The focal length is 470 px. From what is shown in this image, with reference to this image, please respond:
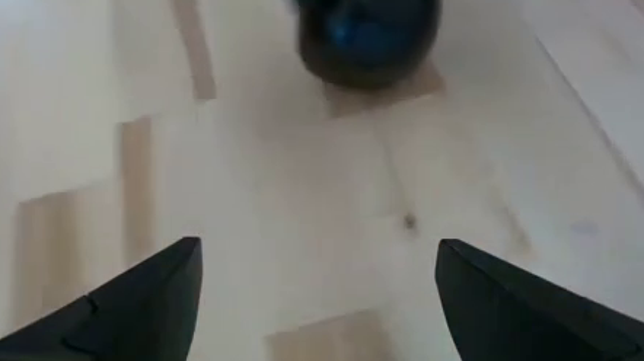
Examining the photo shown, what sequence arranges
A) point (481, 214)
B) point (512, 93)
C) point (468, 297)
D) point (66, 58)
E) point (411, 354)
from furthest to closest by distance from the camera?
point (66, 58) > point (512, 93) > point (481, 214) > point (411, 354) > point (468, 297)

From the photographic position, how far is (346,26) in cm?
15.7

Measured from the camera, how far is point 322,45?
16.3cm

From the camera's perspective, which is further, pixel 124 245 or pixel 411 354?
pixel 124 245

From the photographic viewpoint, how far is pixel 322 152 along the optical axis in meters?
0.179

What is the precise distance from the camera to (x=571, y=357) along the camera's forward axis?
0.068 metres

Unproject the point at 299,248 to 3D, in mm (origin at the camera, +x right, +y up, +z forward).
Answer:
(-8, -23, 161)

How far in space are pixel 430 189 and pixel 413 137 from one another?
2.2cm

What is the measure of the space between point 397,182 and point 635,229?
7.5cm

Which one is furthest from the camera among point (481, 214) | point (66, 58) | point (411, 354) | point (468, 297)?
point (66, 58)

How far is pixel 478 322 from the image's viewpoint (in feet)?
0.299

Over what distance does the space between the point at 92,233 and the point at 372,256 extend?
10.1 cm

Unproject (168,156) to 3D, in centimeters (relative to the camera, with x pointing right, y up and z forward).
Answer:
(-6.1, 0.9, 18.2)

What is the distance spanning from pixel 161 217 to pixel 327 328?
71 mm

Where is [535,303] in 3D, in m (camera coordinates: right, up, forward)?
(0.033, -0.019, 0.077)

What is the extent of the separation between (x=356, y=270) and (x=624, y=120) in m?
0.111

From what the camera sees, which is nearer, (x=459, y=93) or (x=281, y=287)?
(x=281, y=287)

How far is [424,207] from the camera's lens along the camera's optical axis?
0.166 metres

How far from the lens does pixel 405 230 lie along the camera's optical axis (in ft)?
0.532

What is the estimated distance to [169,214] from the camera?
16.9 centimetres

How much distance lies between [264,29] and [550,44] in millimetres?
118

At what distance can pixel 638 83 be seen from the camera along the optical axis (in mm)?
185

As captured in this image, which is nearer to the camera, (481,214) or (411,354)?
(411,354)
